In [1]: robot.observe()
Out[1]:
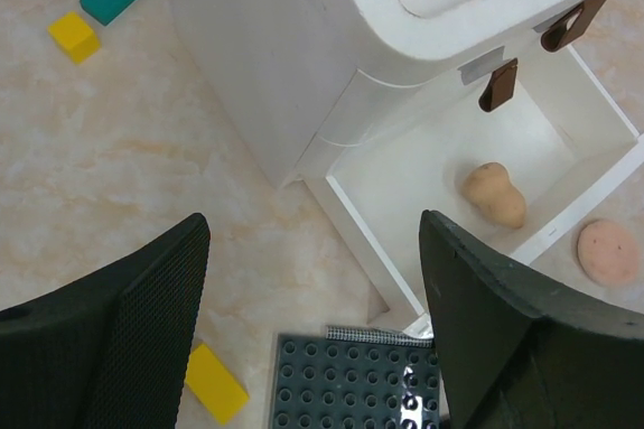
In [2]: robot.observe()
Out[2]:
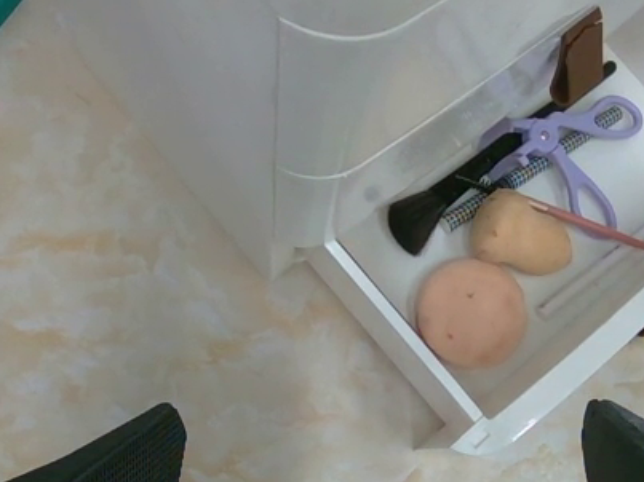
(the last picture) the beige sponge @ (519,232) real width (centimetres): 3.5
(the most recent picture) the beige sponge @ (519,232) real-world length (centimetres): 5.3
